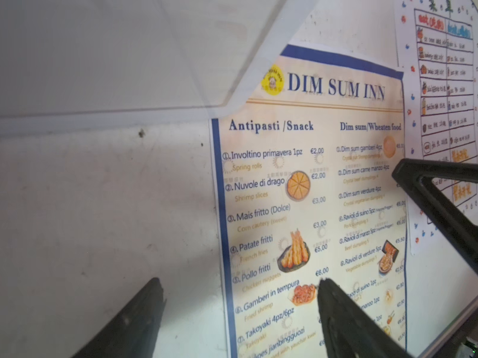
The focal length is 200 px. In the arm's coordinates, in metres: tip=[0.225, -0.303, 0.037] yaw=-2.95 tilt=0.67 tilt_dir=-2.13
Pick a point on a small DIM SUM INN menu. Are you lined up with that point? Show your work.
Small DIM SUM INN menu: at (309, 151)
Where the gripper would land if lowered vertically: (217, 267)
Offset right in the image ≈ 0.069 m
Offset up in the image ≈ 0.067 m
Image right, in the arm's axes = (cos(yaw), sin(yaw)) = (cos(-2.95), sin(-2.95)) = (-0.982, -0.190)
Image up, in the arm's axes = (-sin(yaw), cos(yaw)) = (0.190, -0.982)
Move = offset right × image right + offset up × image up = 0.069 × (-0.982, -0.190) + 0.067 × (0.190, -0.982) = (-0.055, -0.079) m
New position = tip + move = (0.225, -0.303) + (-0.055, -0.079) = (0.170, -0.382) m
Length of the move = √((-0.055)² + (-0.079)²) = 0.096 m
Lined up (within 0.02 m)? 0.096 ≥ 0.02, so no
